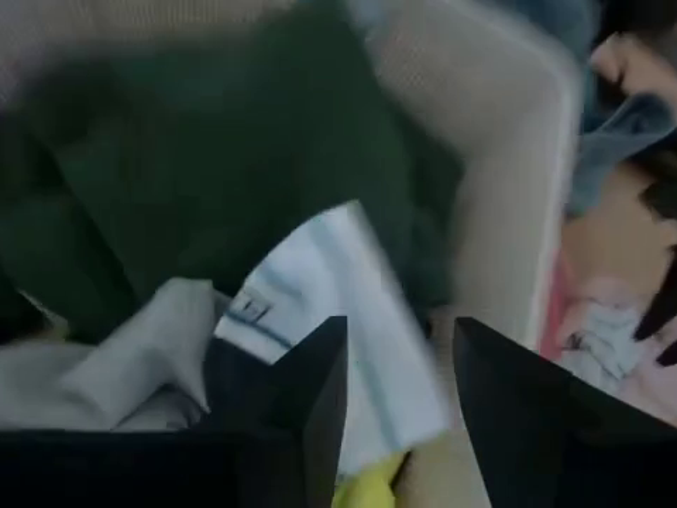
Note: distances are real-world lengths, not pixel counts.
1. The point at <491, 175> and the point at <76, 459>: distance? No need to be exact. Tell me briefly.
272 millimeters or so.
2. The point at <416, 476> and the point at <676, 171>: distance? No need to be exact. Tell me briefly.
508 millimeters or so.
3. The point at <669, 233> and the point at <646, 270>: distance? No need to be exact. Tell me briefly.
65 millimeters or so.
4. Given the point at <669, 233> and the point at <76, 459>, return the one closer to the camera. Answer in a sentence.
The point at <76, 459> is nearer.
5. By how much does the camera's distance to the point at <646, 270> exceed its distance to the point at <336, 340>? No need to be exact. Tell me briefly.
Estimated 401 millimeters.
